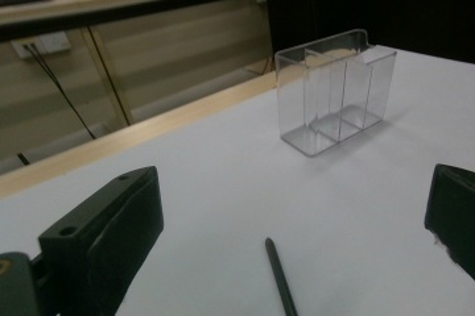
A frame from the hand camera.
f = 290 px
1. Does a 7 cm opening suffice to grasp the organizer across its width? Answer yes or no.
No
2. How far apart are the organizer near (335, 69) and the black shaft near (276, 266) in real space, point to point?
Around 18.1 cm.
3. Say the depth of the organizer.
Roughly 26.5 cm.
